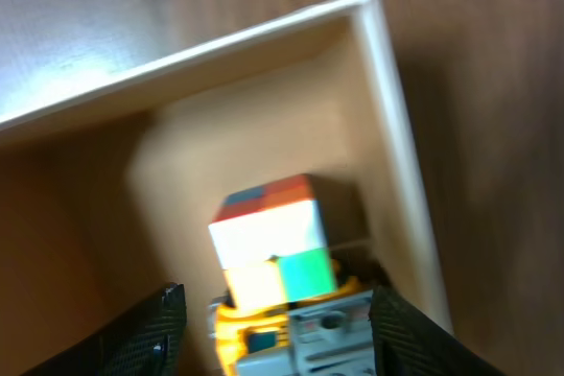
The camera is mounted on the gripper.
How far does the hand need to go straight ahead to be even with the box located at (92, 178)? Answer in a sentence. Along the tool axis, the box located at (92, 178) sits beyond the tool tip by 4.7 in.
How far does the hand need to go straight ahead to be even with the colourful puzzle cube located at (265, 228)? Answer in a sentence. Along the tool axis, the colourful puzzle cube located at (265, 228) sits beyond the tool tip by 2.8 in.
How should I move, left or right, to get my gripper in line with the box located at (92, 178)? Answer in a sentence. In this image, the box located at (92, 178) sits on the gripper's left.
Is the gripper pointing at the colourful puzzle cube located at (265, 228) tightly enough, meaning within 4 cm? Yes.
